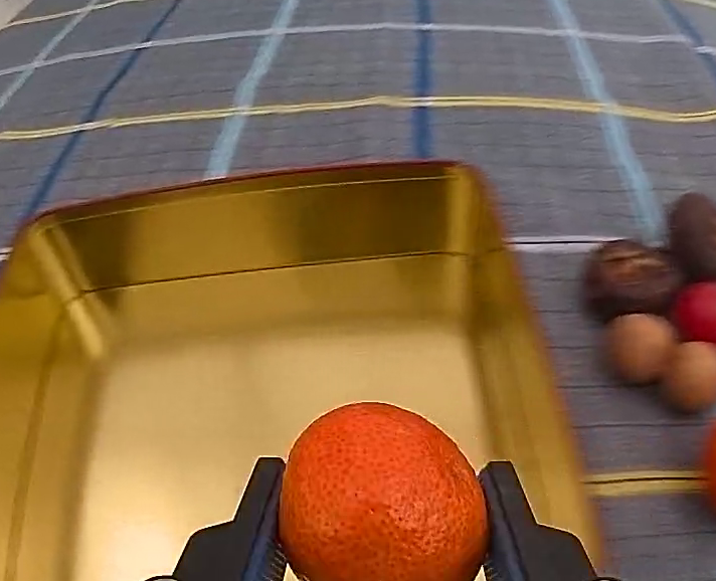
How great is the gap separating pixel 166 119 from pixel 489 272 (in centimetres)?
22.4

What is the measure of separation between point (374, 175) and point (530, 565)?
6.25 inches

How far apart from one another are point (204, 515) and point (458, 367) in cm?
10.1

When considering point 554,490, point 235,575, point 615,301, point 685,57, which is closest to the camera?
point 235,575

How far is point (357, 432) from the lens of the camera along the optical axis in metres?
0.10

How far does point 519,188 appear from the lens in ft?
0.91

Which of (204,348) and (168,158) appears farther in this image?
(168,158)

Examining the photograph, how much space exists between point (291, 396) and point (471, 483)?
0.12 m

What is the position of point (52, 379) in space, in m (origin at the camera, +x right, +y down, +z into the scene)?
(-0.120, 0.034, 0.221)

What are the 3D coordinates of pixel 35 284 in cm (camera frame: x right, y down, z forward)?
(-12.4, -0.3, 21.5)

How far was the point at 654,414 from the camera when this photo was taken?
19.7 centimetres

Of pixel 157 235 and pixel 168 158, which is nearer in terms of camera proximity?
pixel 157 235

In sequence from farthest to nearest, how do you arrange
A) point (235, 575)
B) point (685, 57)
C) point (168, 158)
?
point (685, 57)
point (168, 158)
point (235, 575)

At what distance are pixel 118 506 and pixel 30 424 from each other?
4.9 cm

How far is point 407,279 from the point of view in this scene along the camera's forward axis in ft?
0.80

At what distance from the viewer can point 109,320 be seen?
0.24 m

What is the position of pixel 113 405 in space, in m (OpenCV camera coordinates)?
(-0.091, 0.042, 0.214)

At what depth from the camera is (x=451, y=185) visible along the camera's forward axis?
0.22 m

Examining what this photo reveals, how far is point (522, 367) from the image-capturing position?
0.18m

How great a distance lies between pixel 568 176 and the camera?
282mm

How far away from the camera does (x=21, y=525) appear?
18.1cm

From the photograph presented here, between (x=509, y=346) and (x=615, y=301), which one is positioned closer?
(x=509, y=346)
